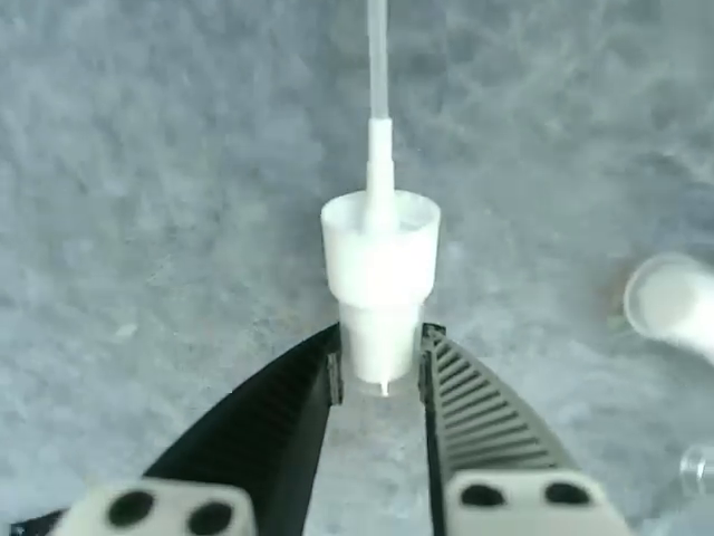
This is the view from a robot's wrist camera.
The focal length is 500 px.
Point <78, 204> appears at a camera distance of 13.0 cm.
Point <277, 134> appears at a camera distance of 11.2 cm.
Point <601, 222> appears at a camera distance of 11.2 cm.
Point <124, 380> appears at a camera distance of 16.7 cm.
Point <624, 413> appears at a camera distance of 14.3 cm.
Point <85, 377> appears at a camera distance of 16.9 cm.
